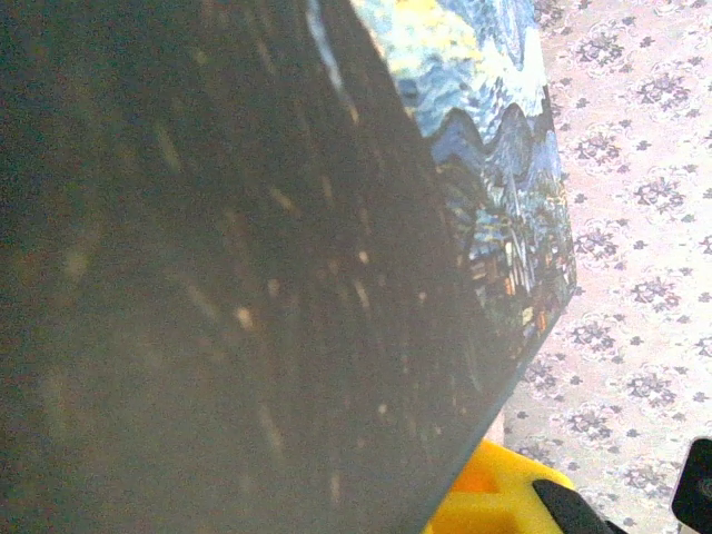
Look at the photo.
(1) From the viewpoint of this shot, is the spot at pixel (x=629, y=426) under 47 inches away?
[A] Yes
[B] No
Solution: A
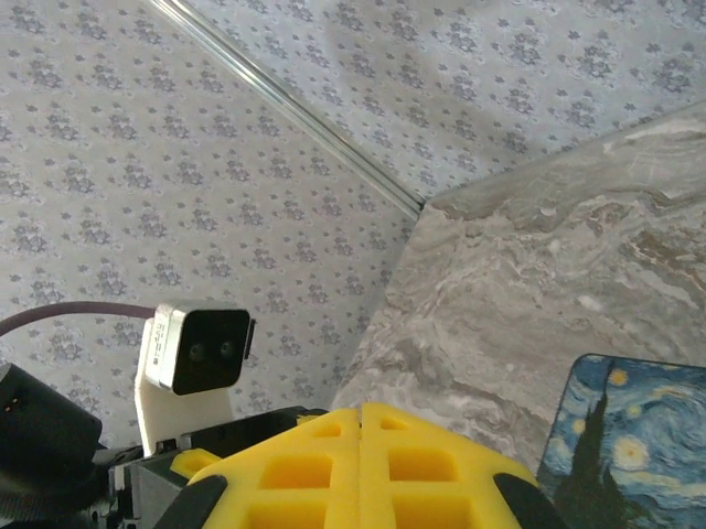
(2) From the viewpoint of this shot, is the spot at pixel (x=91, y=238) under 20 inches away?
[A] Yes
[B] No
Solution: B
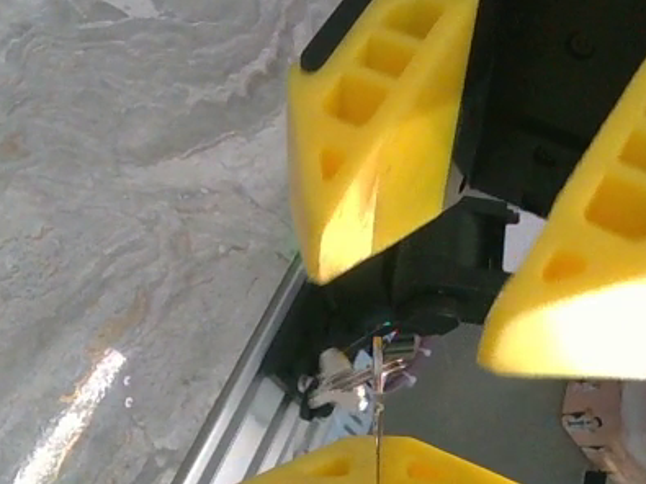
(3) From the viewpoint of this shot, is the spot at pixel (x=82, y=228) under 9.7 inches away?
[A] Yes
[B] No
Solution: B
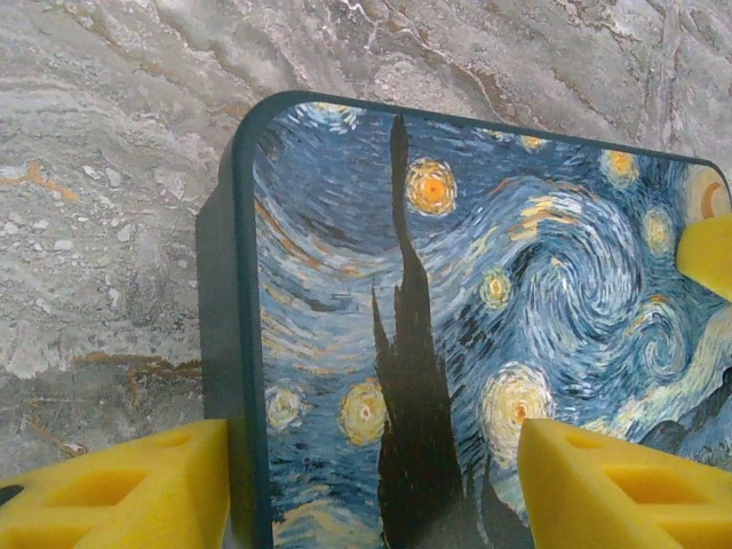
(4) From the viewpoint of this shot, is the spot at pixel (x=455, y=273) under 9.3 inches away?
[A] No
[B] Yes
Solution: B
